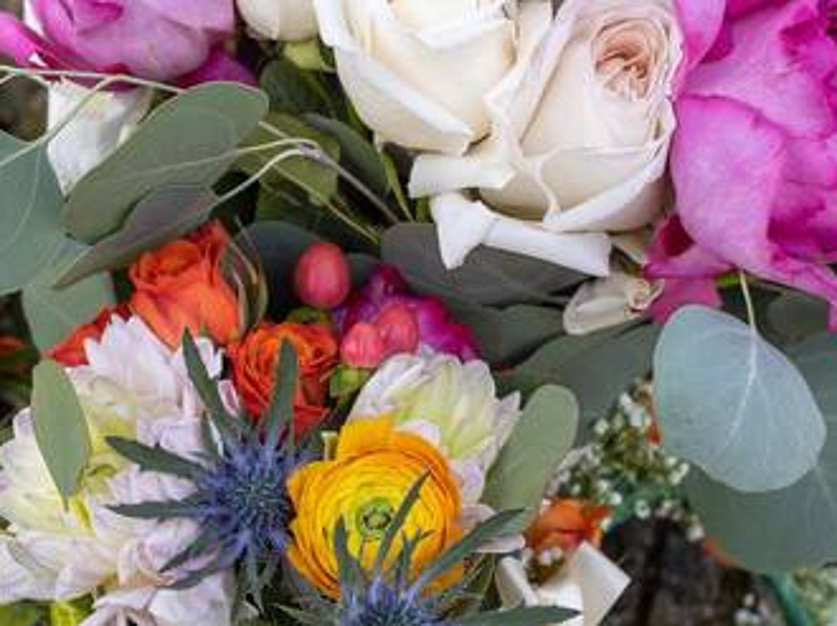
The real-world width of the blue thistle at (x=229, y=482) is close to 64mm.
